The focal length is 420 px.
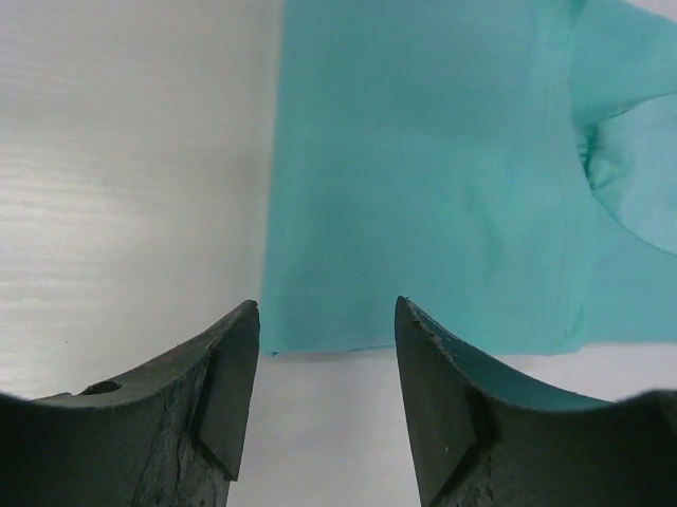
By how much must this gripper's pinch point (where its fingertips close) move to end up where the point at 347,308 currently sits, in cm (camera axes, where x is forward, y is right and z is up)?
(5.0, 0.8, -0.5)

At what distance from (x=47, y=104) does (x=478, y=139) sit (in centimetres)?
20.0

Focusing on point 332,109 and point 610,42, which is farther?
point 610,42

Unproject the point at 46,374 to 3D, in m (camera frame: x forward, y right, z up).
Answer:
(0.151, -0.108, -0.043)

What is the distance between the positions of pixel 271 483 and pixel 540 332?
17.8cm

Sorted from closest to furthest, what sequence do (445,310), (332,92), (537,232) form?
(332,92) → (445,310) → (537,232)

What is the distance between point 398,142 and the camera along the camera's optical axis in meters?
0.207

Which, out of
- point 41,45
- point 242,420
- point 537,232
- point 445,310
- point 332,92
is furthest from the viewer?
point 537,232

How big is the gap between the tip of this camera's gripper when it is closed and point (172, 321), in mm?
67

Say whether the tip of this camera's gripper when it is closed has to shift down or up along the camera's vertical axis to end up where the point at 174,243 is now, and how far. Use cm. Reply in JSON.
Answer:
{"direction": "up", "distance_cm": 2.6}

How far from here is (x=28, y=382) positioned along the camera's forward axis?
149 mm

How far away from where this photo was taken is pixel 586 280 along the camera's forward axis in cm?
27.0

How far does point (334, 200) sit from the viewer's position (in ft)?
0.637

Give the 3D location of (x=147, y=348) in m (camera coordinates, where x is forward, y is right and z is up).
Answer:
(0.164, -0.076, -0.036)

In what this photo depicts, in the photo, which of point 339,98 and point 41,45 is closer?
point 41,45

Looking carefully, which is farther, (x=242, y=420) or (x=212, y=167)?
(x=212, y=167)

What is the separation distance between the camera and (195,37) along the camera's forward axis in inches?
6.55

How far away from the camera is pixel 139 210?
162 millimetres

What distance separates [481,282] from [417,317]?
0.396 ft

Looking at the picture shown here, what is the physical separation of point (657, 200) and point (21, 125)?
14.94 inches

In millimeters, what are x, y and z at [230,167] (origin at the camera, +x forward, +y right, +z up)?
(175, -46, 38)

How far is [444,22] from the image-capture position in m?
0.216

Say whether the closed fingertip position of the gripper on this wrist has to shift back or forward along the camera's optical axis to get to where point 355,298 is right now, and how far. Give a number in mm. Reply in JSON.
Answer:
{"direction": "forward", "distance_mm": 52}

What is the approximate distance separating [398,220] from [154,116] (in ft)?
0.388

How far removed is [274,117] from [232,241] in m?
0.057

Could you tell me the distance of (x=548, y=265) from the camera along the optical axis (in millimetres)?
255

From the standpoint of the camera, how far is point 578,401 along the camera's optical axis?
68 mm
